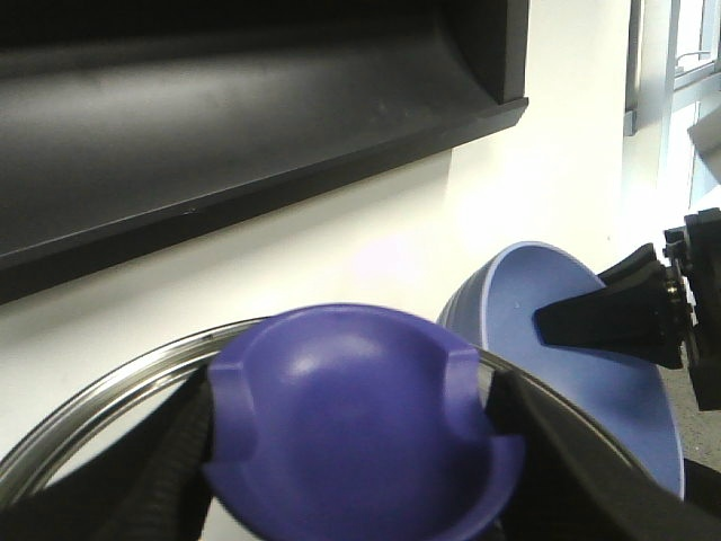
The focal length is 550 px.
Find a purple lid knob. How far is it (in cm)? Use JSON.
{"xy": [354, 431], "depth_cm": 10.5}
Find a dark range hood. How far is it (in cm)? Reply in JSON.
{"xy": [161, 123], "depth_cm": 28.5}
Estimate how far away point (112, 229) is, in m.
0.248
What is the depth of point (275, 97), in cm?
33.2
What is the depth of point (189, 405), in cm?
9.2
